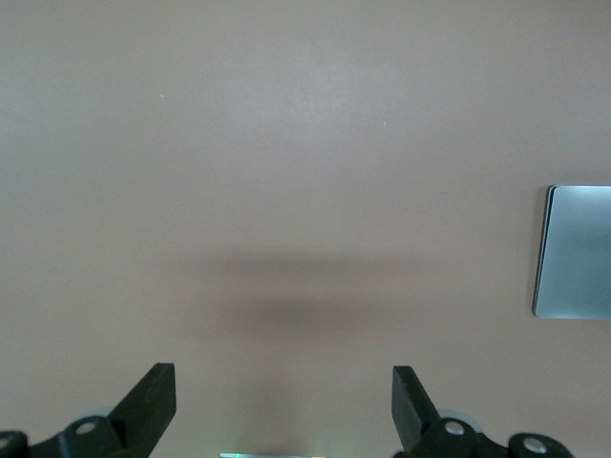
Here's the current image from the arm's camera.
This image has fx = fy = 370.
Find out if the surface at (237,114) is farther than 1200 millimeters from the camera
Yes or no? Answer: No
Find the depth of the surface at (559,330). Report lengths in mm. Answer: About 593 millimeters
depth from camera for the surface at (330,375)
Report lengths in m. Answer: About 0.61 meters
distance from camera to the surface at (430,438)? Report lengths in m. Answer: About 0.10 meters
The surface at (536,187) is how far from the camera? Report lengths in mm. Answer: About 556 millimeters
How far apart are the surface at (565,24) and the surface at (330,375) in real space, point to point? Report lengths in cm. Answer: About 63 centimeters
